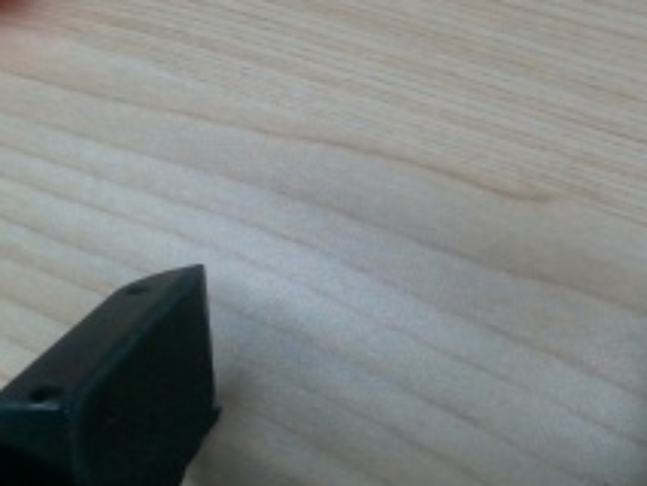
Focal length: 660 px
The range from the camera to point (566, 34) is 0.137 metres.
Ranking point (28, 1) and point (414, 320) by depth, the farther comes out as point (28, 1).
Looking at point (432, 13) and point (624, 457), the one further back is point (432, 13).
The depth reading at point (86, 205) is 0.127 metres.
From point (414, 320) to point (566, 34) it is 0.074 metres.
